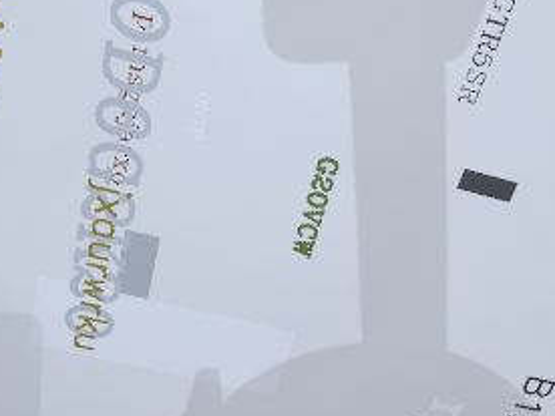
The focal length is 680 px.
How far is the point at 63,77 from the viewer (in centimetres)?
15.0

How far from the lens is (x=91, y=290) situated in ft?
0.557

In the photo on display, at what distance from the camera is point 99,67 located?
0.149 meters

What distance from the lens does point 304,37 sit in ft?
0.476
